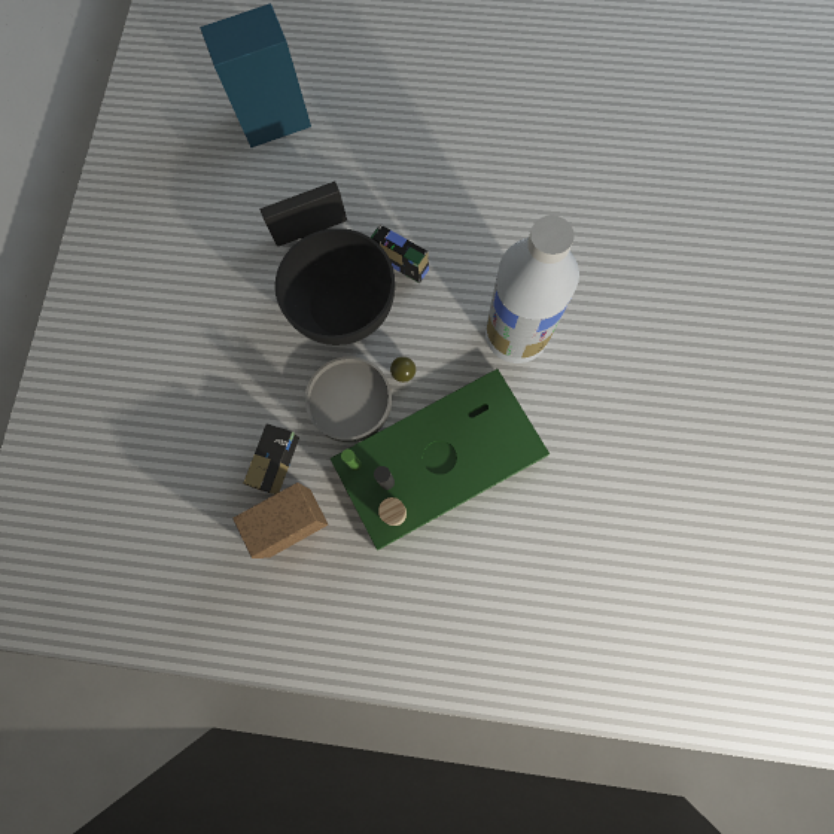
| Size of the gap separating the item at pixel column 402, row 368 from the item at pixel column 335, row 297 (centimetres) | 3.3 |
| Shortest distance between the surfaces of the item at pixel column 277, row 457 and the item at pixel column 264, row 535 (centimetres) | 1.0 |
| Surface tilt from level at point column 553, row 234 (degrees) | 0 |
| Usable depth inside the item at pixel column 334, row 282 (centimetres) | 4.8 |
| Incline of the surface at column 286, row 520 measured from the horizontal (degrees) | 0 |
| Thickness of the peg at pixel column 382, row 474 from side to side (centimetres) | 1.4 |
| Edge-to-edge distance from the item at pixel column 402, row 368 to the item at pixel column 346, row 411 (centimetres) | 0.6 |
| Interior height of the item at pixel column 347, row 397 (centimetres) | 0.9 |
